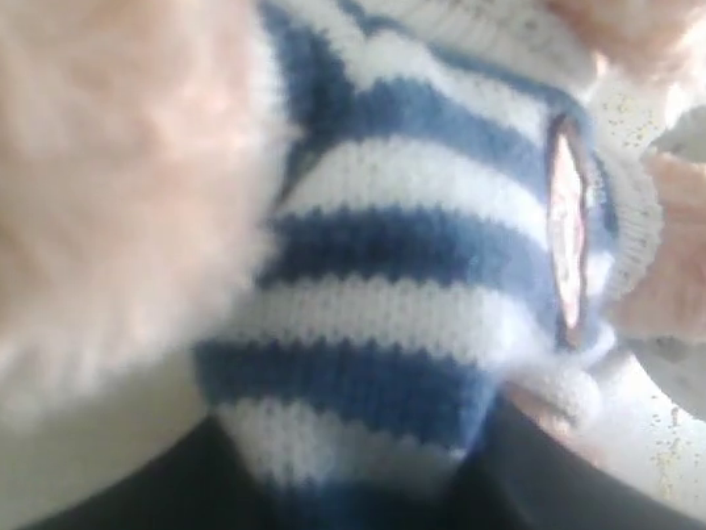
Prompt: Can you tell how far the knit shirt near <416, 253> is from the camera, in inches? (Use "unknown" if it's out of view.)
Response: Roughly 3.2 inches.

